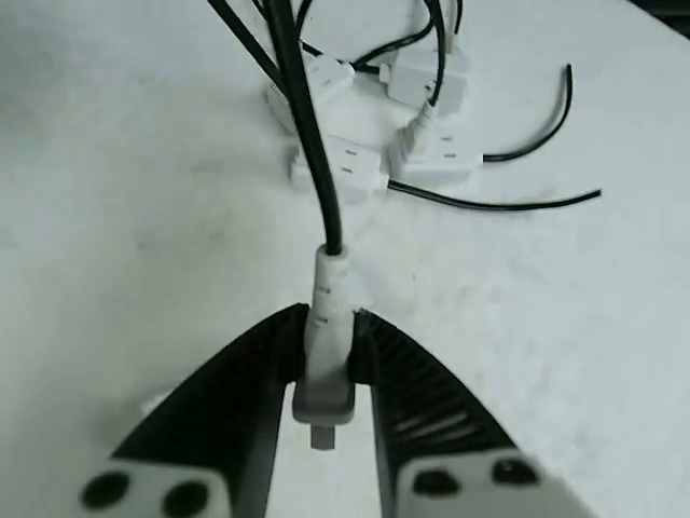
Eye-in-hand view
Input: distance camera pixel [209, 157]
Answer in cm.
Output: 29.1
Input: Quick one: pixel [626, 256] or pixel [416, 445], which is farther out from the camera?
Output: pixel [626, 256]
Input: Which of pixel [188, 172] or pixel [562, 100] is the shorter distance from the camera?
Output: pixel [188, 172]
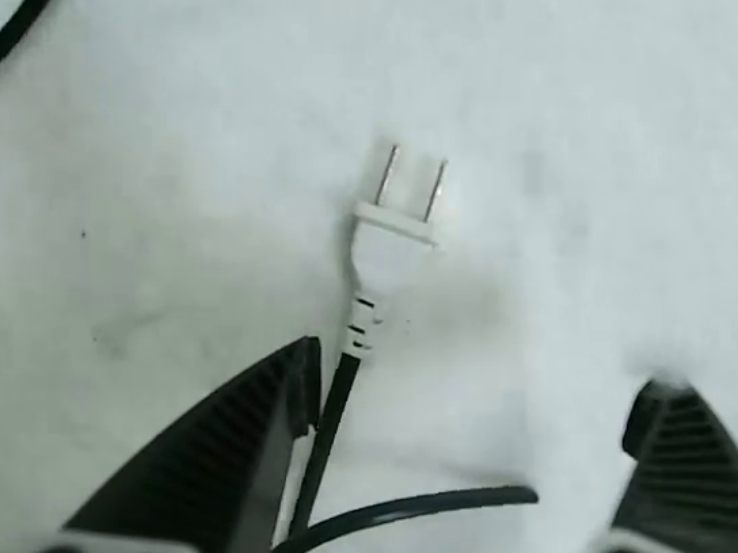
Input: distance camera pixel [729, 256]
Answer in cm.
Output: 14.7
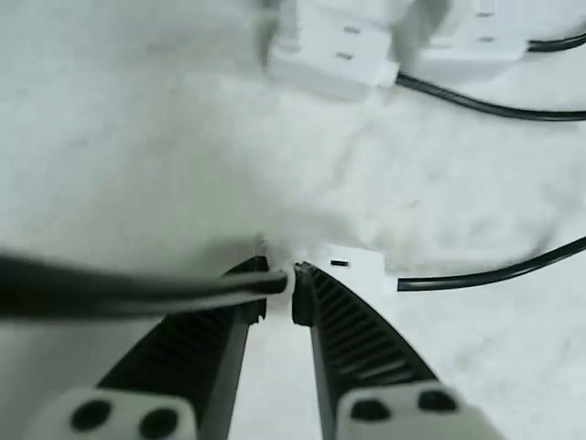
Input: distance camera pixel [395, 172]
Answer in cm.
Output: 18.5
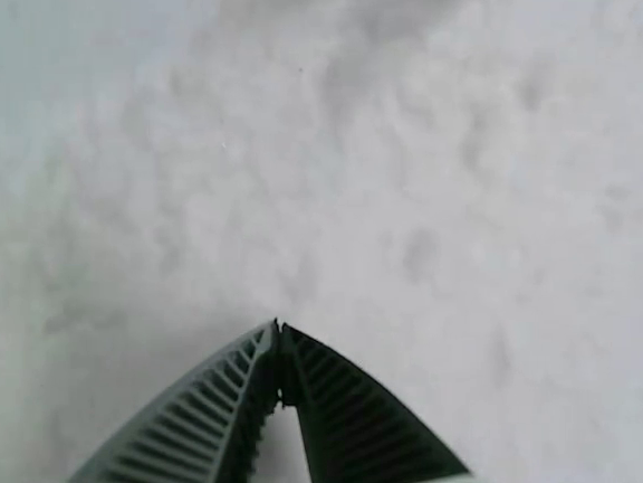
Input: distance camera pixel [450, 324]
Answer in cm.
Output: 13.7
